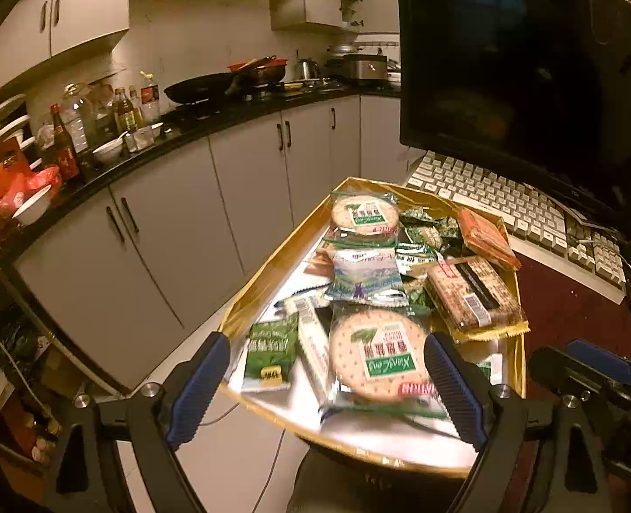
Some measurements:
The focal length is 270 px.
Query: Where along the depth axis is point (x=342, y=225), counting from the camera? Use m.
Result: Close to 0.272 m.
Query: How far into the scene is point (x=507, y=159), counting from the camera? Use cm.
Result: I'd estimate 35.0 cm.
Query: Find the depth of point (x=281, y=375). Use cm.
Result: Its depth is about 16.8 cm.
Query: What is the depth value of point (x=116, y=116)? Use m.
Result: The camera is 0.692 m from point (x=116, y=116).
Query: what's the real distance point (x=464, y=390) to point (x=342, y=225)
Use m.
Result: Looks like 0.218 m.
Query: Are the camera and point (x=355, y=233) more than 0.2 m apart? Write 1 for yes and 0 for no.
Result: 1
